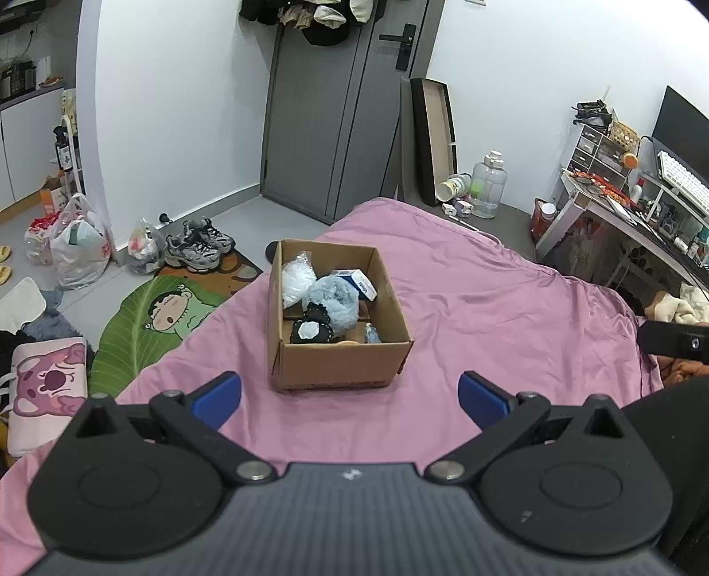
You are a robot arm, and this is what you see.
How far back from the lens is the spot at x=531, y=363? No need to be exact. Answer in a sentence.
I'd say 503 millimetres.
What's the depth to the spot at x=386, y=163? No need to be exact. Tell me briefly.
1408 millimetres.
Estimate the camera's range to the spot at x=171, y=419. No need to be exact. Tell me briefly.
About 74 millimetres from the camera.
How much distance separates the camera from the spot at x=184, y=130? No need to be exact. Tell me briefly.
Roughly 1169 millimetres.
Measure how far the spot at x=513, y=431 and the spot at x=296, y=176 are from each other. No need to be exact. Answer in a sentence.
My estimate is 1779 millimetres.
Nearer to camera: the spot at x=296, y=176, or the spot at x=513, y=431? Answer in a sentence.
That would be the spot at x=513, y=431.
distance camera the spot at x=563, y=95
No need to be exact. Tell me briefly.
Roughly 866 millimetres from the viewpoint.
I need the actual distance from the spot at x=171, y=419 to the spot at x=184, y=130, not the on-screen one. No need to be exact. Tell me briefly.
Estimated: 1488 millimetres.
